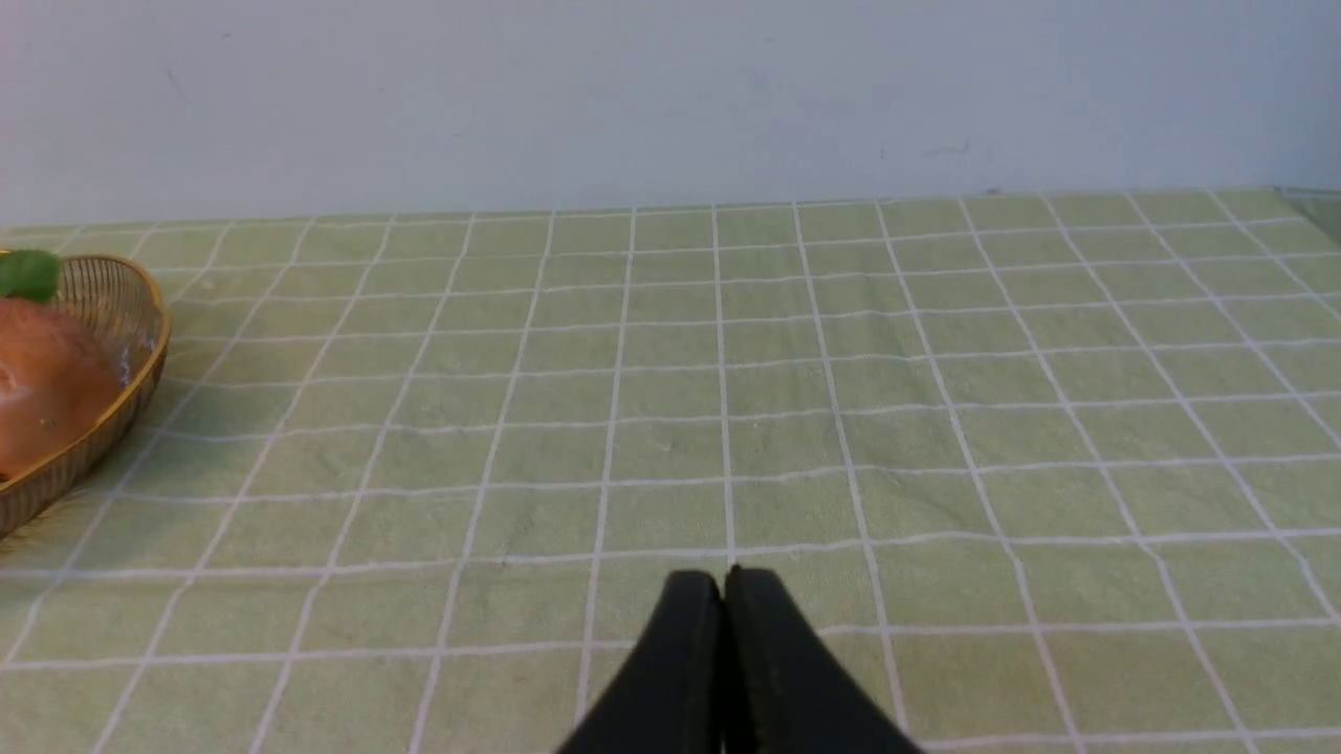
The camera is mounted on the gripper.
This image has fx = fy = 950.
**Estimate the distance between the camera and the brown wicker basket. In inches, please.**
about 17 inches

